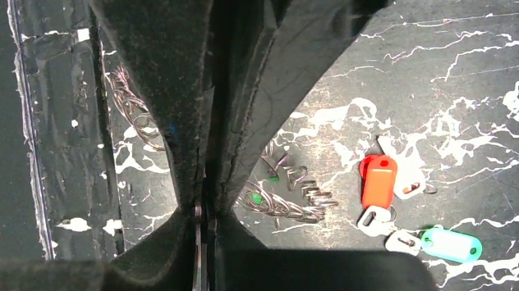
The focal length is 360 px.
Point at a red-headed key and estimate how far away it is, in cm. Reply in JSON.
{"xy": [381, 169], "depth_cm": 26.9}
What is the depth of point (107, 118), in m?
0.30
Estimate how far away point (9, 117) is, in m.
0.31
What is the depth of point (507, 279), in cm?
28.0
